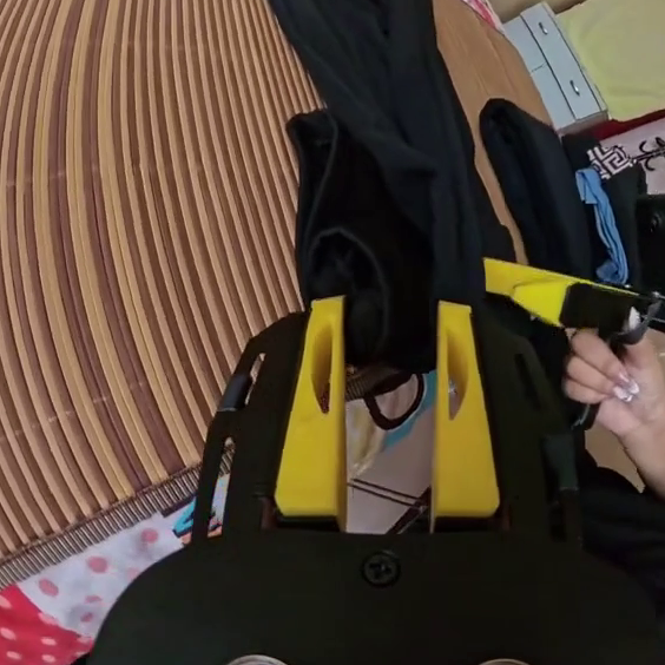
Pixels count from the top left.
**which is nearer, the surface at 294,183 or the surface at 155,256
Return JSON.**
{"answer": "surface at 155,256"}

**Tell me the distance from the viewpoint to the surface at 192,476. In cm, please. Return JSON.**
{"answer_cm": 14.1}

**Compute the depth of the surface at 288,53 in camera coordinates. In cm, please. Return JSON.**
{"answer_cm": 20.6}

